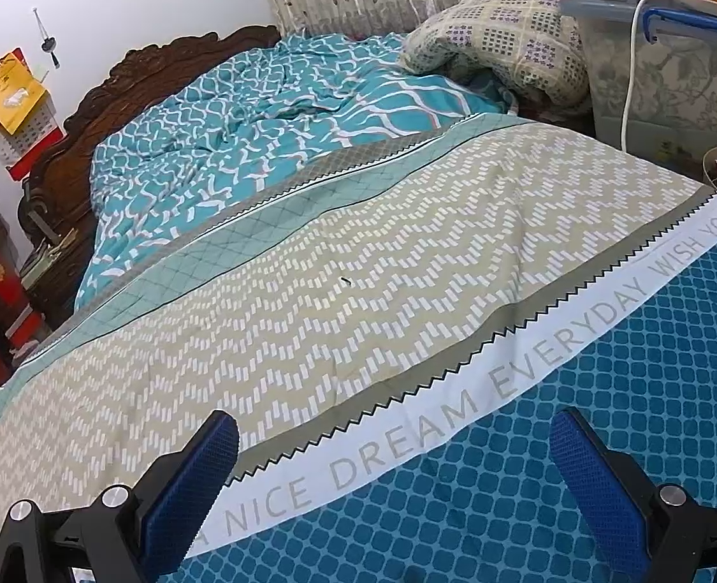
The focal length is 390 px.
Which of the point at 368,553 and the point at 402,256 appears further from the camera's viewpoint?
the point at 402,256

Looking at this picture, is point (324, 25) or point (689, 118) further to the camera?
point (324, 25)

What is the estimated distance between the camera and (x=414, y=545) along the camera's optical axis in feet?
0.552

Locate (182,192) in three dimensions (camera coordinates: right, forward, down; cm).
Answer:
(-45.9, 92.2, -25.5)

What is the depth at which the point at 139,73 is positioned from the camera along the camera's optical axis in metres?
1.679

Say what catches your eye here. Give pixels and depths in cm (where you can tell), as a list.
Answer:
- bed [343,295]: 35.2 cm
- folded checked blanket [509,27]: 54.9 cm
- clear storage box [700,85]

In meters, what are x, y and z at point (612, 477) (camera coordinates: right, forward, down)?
(0.056, 0.067, 0.042)

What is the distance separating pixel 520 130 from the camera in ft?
1.563

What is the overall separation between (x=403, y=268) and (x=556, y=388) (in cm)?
18.0

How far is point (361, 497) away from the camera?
0.198 m

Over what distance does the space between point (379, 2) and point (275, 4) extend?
915 mm

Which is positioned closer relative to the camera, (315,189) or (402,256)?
(402,256)

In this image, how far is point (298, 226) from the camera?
1.632 ft

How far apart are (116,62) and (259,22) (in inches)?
35.85

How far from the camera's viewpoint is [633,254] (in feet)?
0.858

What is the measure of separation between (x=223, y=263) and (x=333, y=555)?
40.6 cm

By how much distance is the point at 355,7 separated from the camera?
1561 millimetres

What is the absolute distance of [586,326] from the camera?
23.2cm
